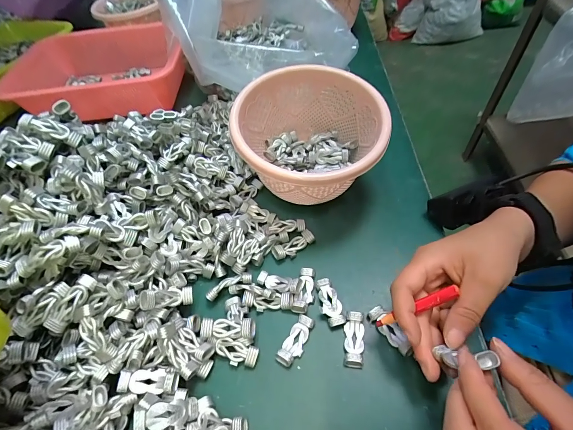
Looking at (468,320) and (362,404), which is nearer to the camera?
(468,320)

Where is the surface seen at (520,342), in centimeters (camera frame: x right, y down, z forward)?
(22.6, 12.3, 29.9)

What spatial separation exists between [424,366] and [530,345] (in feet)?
0.541

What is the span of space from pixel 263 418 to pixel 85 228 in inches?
7.83

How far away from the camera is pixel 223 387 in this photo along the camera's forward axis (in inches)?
9.66

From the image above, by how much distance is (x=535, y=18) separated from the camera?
910 mm

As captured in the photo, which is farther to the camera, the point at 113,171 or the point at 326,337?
the point at 113,171

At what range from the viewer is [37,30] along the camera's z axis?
58.8 centimetres

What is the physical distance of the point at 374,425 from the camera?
0.221 m

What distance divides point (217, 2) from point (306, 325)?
16.56 inches

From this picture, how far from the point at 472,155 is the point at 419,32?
1.312 metres

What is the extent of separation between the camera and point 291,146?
1.206 ft

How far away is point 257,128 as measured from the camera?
343 millimetres

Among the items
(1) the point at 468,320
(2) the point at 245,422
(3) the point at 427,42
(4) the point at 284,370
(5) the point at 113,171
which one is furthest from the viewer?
(3) the point at 427,42

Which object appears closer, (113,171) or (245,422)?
(245,422)

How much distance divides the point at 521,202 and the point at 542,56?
79.6 centimetres

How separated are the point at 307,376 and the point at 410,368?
79mm

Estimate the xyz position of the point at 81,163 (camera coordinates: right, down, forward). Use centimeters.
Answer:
(-18.2, -4.6, 27.5)

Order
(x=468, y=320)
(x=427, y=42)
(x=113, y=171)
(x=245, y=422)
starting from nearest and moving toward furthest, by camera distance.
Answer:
(x=468, y=320) → (x=245, y=422) → (x=113, y=171) → (x=427, y=42)

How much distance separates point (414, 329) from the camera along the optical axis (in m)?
0.203

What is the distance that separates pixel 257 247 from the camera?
0.300 metres

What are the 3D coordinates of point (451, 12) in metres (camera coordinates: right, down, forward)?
(1.069, -1.310, 2.000)

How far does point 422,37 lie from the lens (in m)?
2.166
